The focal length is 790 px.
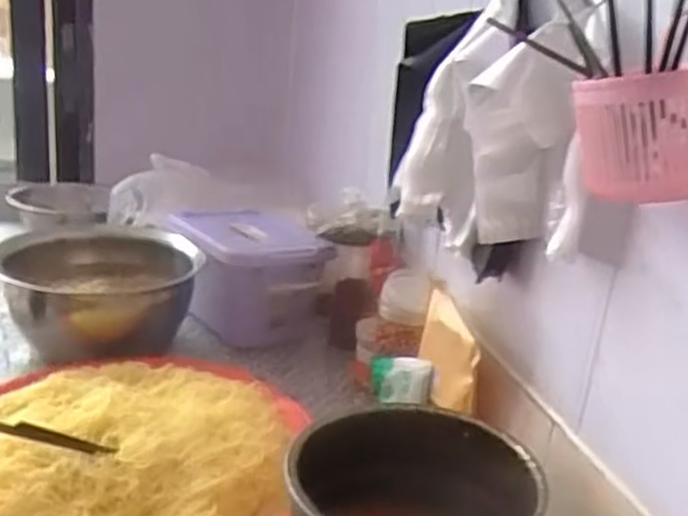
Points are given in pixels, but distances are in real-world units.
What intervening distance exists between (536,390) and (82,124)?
5.632 ft

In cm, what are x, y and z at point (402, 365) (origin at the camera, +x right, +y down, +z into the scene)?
(7.5, 13.7, 100.3)

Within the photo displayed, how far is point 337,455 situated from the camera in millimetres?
896

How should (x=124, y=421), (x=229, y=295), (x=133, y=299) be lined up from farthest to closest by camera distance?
1. (x=229, y=295)
2. (x=133, y=299)
3. (x=124, y=421)

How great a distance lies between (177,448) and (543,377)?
0.391 m

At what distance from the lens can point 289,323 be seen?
1287mm

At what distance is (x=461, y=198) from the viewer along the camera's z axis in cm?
96.4

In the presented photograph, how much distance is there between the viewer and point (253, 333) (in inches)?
51.61

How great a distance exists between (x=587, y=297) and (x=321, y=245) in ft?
2.062

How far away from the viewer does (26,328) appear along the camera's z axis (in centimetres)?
116.9

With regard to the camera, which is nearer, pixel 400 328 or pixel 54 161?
pixel 400 328

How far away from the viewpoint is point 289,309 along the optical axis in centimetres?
126.4

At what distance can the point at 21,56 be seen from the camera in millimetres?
2292

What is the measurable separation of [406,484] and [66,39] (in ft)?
5.740

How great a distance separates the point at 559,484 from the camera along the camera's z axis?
31.02 inches

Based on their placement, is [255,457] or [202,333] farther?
[202,333]

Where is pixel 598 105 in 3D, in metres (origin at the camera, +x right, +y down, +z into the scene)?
(0.179, -0.108, 0.547)

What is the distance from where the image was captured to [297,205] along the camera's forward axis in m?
1.564

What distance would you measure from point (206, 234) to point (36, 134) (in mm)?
1168

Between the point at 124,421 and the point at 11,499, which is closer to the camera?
the point at 11,499

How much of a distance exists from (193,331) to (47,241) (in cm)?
27.1

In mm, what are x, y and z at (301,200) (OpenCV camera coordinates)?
(-80, -111, 1556)

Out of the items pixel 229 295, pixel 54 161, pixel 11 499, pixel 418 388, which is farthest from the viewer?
pixel 54 161
